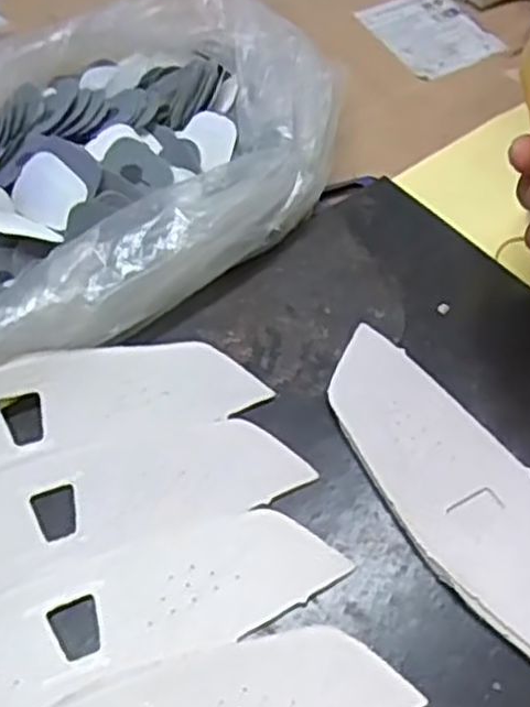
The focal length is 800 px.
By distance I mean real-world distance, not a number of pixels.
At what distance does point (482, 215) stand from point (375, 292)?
9.3 cm

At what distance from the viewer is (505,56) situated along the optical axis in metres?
0.53

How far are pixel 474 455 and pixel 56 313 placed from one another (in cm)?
19.1

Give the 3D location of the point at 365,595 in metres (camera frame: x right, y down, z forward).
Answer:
(0.040, 0.095, 0.314)

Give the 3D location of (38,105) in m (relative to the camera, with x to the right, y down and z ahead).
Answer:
(-0.126, -0.139, 0.468)

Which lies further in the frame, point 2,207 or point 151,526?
point 2,207

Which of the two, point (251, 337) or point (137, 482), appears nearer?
point (137, 482)

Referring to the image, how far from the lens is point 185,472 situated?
1.141 feet

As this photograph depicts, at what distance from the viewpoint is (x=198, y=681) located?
0.30 meters

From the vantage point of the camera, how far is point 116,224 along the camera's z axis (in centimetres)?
37.2

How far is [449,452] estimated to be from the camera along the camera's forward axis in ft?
1.11

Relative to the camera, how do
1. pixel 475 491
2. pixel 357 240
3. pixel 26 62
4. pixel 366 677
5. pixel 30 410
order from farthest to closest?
pixel 26 62 → pixel 357 240 → pixel 30 410 → pixel 475 491 → pixel 366 677

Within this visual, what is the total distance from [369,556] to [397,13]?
0.41 m

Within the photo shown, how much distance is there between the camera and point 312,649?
0.30 m

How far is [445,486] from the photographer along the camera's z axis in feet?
1.08

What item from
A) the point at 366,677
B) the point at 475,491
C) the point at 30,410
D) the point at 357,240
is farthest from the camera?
the point at 357,240

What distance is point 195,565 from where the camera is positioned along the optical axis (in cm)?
32.4

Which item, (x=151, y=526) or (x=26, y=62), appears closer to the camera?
(x=151, y=526)

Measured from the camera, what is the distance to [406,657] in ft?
0.98

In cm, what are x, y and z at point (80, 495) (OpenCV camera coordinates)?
(-7.5, 5.9, 34.4)

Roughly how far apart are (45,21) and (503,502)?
46.6 cm

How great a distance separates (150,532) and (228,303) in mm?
121

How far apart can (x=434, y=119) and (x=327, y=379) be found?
0.23 m
